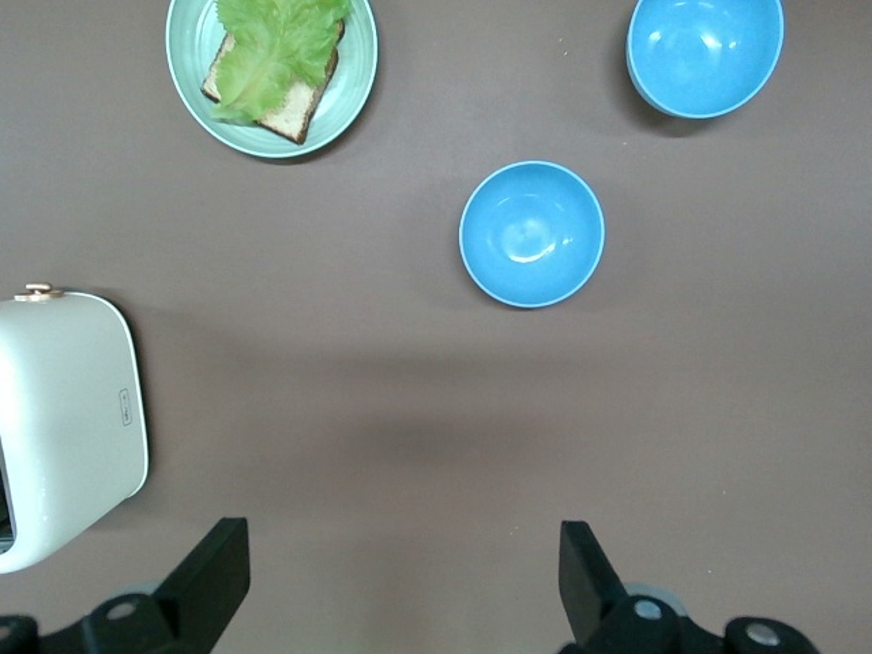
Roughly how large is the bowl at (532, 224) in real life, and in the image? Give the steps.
Physical size ~ 13.6 cm
Edges: (532, 161), (532, 307)
Apparent size = 307 - 161 = 146 px
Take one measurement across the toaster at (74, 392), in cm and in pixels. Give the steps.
Physical size ~ 23.4 cm
Edges: (74, 292), (74, 537)
Apparent size = 537 - 292 = 245 px
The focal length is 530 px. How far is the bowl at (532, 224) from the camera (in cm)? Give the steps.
Distance = focal length * physical size / apparent size = 530 * 13.6 / 146 = 49.4 cm
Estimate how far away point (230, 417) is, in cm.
57.7
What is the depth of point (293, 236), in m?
0.540
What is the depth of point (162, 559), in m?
0.611
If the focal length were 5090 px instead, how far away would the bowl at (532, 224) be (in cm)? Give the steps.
Distance = focal length * physical size / apparent size = 5090 * 13.6 / 146 = 474.1 cm
